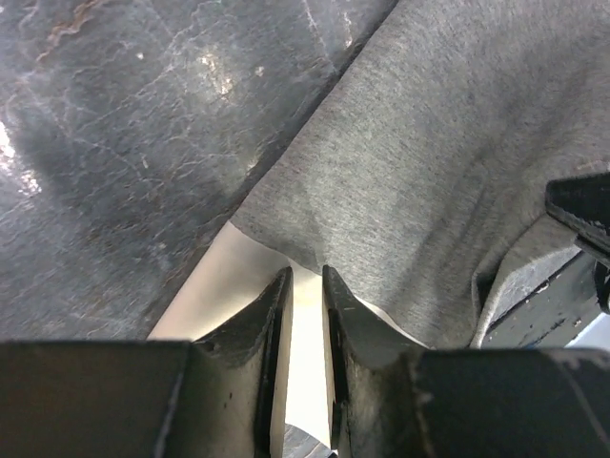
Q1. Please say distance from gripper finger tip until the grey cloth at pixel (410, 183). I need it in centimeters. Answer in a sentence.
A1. The gap from the gripper tips to the grey cloth at pixel (410, 183) is around 6.2 cm.

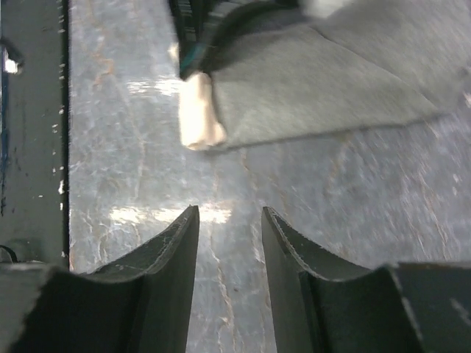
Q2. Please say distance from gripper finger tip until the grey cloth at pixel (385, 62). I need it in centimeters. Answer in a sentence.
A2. The gap from the gripper tips to the grey cloth at pixel (385, 62) is around 19.7 cm.

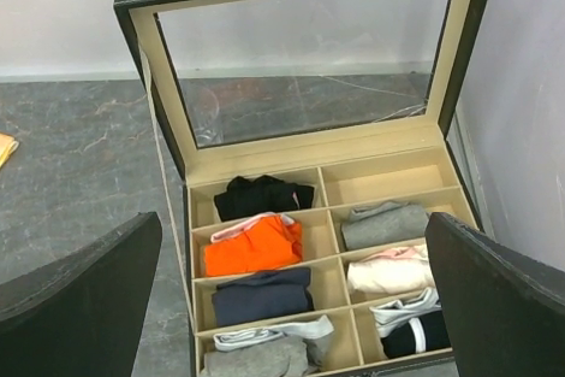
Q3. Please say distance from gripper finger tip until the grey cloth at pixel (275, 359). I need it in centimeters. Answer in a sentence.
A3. The gap from the gripper tips to the grey cloth at pixel (275, 359) is around 35.3 cm.

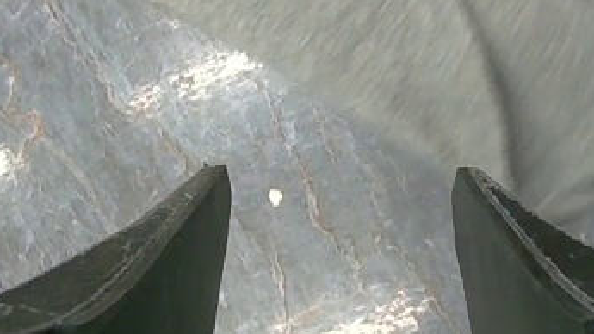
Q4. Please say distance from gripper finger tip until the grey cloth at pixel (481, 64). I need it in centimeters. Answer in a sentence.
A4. The gap from the gripper tips to the grey cloth at pixel (481, 64) is around 15.9 cm.

